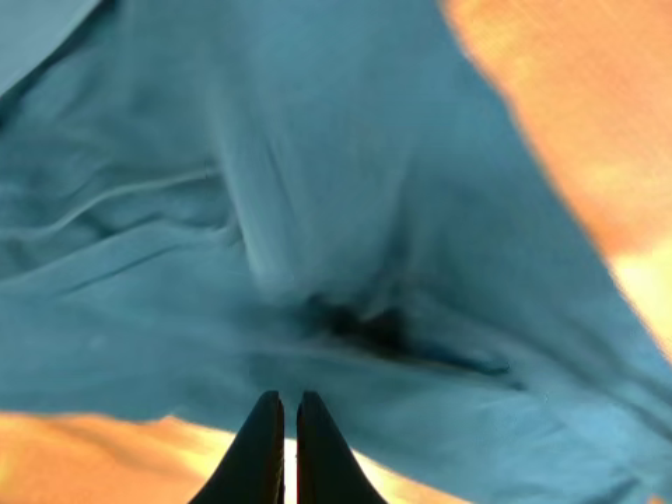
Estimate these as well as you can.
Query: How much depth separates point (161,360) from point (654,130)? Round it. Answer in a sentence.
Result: The gap is 5 cm.
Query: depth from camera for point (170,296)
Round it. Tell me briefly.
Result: About 23 cm.
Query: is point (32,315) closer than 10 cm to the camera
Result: No.
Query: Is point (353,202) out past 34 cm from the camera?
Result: No.
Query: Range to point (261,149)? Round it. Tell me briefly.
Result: Close to 23 cm.
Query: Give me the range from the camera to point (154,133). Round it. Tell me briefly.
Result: Around 21 cm.
